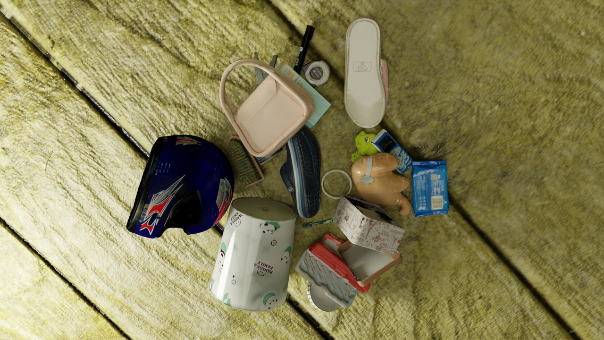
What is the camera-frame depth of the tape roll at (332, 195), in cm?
120.9
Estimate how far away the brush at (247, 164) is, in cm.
120.6
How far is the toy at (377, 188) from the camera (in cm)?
115.3
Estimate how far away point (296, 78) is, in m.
1.090
